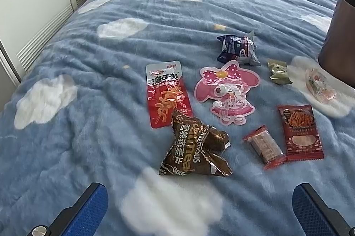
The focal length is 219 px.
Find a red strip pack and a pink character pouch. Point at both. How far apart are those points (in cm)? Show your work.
Red strip pack: pixel (165, 95), depth ≈ 33.6 cm
Pink character pouch: pixel (224, 92), depth ≈ 32.9 cm
Difference in the image plane ≈ 9.1 cm
Depth difference = 33.6 - 32.9 = 0.7 cm
Distance = √(difference in the image plane² + depth difference²) = √(9.1² + 0.7²) = 9.1 cm
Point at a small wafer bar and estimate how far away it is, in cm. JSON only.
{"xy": [265, 147], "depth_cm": 26.8}
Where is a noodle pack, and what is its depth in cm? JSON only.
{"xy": [300, 131], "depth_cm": 27.9}
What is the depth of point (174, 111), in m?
0.311
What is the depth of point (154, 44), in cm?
42.9
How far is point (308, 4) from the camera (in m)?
0.581
